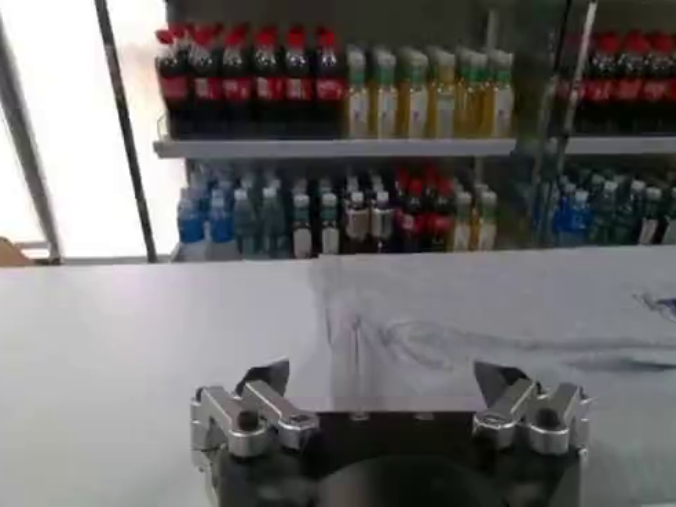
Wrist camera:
Operator: What's the depth to the shirt @ (534, 324) in millimetres? A rough figure will do. Format: JSON
Robot: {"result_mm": 326}
Operator: Next: the surface at (565, 37) or the surface at (186, 478), which is closer to the camera? Format: JSON
Robot: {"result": "surface at (186, 478)"}
Operator: Which has the larger distance to the camera, the surface at (237, 233) or the surface at (152, 334)? Format: JSON
Robot: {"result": "surface at (237, 233)"}
Operator: farther from camera: the surface at (511, 363) or the surface at (609, 84)? Format: JSON
Robot: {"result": "surface at (609, 84)"}
